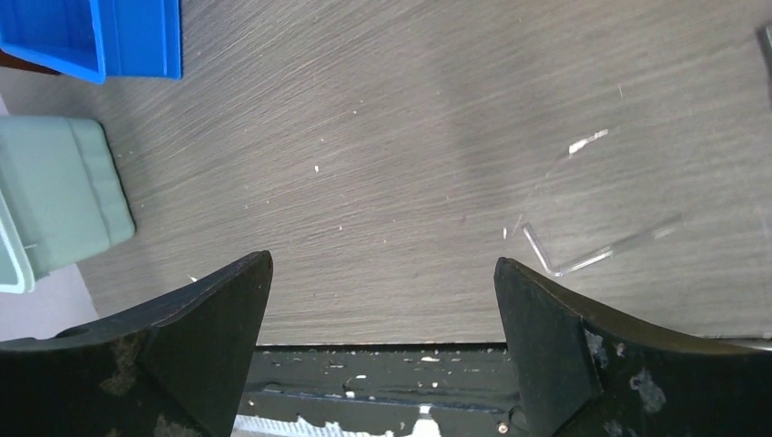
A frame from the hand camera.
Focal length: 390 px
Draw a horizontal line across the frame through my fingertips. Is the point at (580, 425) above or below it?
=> below
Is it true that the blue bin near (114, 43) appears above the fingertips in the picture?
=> yes
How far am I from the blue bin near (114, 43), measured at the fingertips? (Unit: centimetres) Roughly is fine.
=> 38
